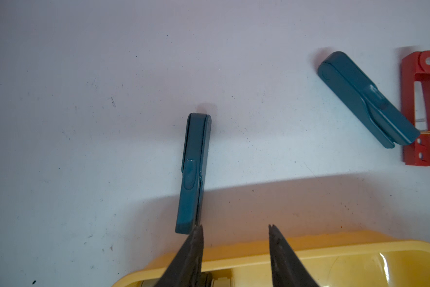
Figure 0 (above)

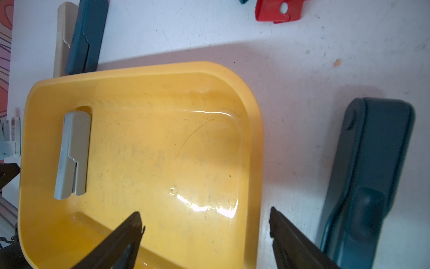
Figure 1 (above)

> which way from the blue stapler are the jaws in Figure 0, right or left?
Left.
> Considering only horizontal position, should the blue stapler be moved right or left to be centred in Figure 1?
Right.
